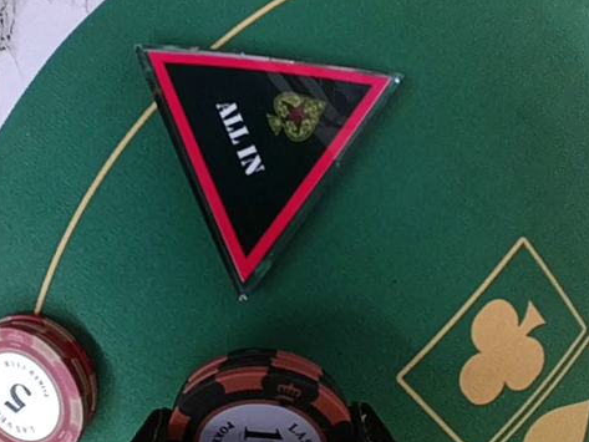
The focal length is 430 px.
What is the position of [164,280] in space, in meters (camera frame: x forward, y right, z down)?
(0.105, -0.033, 0.015)

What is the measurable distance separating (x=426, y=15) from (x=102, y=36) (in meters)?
0.096

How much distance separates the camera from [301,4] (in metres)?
0.112

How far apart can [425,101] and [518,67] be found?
0.124ft

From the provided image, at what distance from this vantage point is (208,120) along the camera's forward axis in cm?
9.8

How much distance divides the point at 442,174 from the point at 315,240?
1.57 inches

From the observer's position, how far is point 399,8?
4.52 inches

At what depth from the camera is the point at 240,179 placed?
0.321ft

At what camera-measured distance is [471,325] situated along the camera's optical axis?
4.43 inches

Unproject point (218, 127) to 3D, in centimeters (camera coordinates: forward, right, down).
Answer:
(9.8, -1.8, -2.2)

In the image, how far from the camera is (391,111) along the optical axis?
113mm

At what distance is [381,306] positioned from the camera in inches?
4.34

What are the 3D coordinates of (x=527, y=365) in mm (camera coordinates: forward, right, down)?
(114, 72, 44)

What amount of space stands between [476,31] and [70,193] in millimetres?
129

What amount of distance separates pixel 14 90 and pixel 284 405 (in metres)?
0.114

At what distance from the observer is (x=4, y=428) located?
3.50 inches

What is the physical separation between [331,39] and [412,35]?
2.5cm

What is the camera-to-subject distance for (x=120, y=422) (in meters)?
0.102
